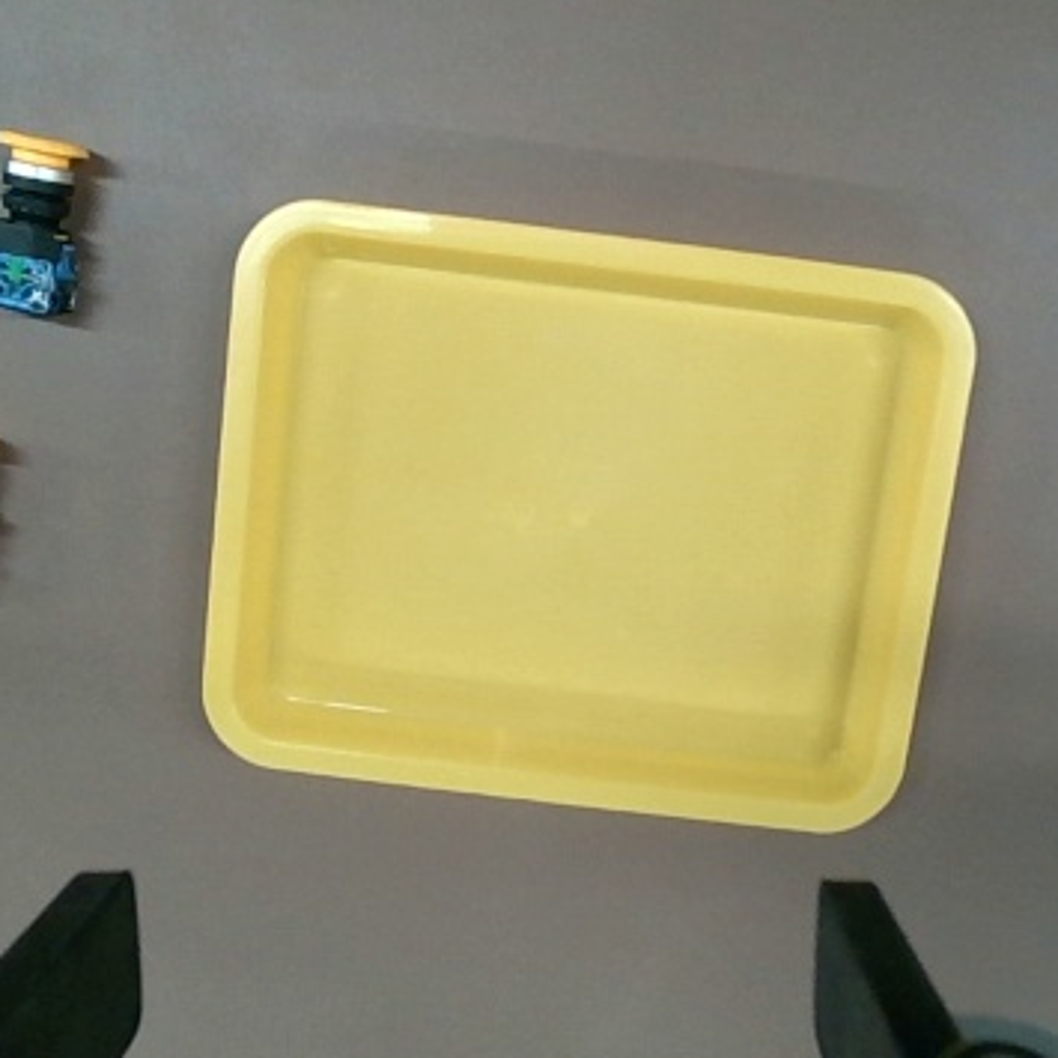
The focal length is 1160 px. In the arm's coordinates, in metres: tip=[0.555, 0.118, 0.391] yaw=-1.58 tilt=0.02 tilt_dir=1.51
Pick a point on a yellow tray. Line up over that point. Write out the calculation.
Yellow tray: at (582, 511)
Going straight down, the gripper lands at: (553, 517)
Gap right in the image ≈ 0.014 m
Gap up in the image ≈ 0.003 m
Image right, in the arm's axes = (cos(yaw), sin(yaw)) = (cos(-1.58), sin(-1.58)) = (-0.009, -1.000)
Image up, in the arm's axes = (-sin(yaw), cos(yaw)) = (1.000, -0.009)
Move = gap right * image right + gap up * image up = 0.014 * (-0.009, -1.000) + 0.003 * (1.000, -0.009) = (0.003, -0.014) m
New position = tip + move = (0.555, 0.118) + (0.003, -0.014) = (0.558, 0.104) m
Length of the move = sqrt(0.003^2 + (-0.014)^2) = 0.014 m
Already lined up (within 0.02 m)? 0.014 < 0.02, so yes
